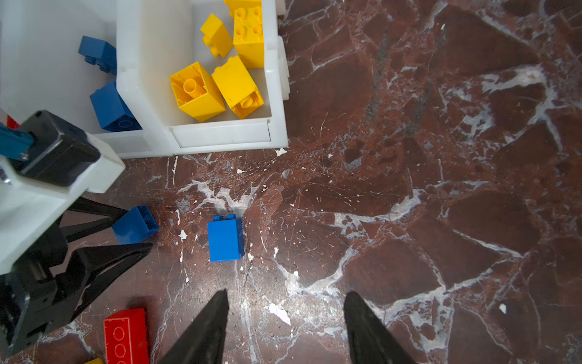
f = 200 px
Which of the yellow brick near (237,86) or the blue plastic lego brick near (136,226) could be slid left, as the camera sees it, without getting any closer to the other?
the blue plastic lego brick
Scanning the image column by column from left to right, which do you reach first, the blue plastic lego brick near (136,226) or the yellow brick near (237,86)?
the blue plastic lego brick
